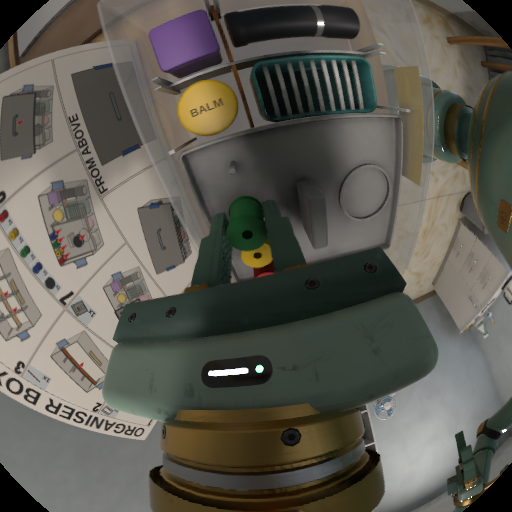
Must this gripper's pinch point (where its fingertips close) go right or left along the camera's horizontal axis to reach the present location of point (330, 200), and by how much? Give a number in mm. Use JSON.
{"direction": "right", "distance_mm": 79}

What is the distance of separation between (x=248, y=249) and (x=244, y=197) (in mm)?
41

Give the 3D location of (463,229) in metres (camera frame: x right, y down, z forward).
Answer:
(2.040, -0.261, 1.165)

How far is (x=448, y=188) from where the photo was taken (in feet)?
3.365

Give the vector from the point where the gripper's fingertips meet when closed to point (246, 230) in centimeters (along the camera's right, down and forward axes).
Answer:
(0.0, 1.1, -0.8)

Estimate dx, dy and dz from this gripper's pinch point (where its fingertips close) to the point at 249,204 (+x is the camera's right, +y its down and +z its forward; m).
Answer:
(0.003, -0.007, -0.011)

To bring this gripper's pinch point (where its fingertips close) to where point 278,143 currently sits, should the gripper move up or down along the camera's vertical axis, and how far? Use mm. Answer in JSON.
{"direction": "up", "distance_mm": 60}

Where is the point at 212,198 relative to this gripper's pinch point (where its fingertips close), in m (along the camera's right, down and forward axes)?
(-0.031, -0.021, 0.017)

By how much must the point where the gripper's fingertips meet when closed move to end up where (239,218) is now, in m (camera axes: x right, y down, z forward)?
(-0.003, 0.006, -0.027)

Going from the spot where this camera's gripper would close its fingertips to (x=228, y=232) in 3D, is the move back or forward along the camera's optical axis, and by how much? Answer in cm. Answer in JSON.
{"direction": "back", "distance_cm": 2.1}

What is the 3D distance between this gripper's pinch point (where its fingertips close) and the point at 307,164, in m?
0.070

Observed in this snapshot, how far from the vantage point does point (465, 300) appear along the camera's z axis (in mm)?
1223

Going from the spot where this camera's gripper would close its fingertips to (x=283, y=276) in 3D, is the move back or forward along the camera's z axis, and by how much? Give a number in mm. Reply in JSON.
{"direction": "back", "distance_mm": 84}

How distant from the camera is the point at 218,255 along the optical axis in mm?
106

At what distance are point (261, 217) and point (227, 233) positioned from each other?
0.084 ft

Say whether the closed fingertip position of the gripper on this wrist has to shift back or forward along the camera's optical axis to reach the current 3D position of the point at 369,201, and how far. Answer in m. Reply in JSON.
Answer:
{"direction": "forward", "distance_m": 0.027}

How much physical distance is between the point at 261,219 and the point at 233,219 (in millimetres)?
18

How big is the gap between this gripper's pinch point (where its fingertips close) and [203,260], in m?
0.059

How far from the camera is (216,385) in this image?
0.042 m

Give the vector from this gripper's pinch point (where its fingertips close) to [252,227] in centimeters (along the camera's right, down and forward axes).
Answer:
(0.5, 1.1, -2.2)
